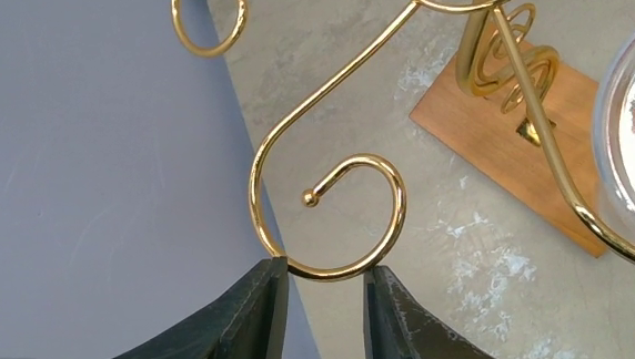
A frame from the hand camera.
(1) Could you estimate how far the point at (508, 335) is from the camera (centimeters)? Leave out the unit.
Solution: 43.1
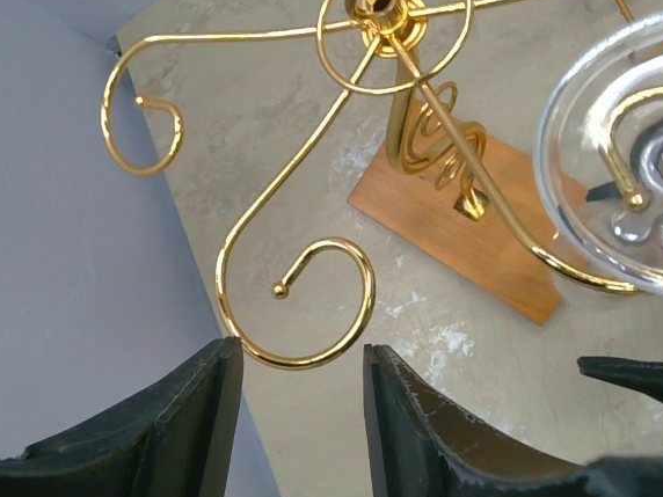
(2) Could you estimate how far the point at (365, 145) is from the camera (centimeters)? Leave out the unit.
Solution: 51.8
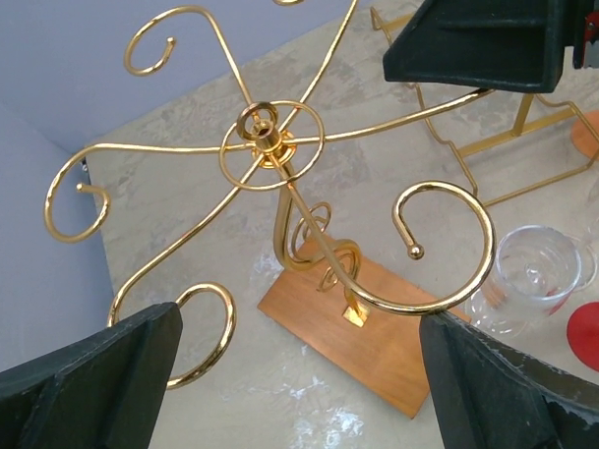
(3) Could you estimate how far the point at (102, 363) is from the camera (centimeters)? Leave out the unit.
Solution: 9.3
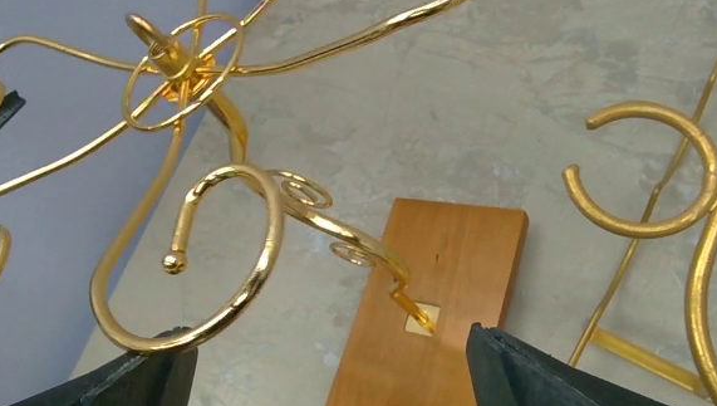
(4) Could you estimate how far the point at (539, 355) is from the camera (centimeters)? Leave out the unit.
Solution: 10.9
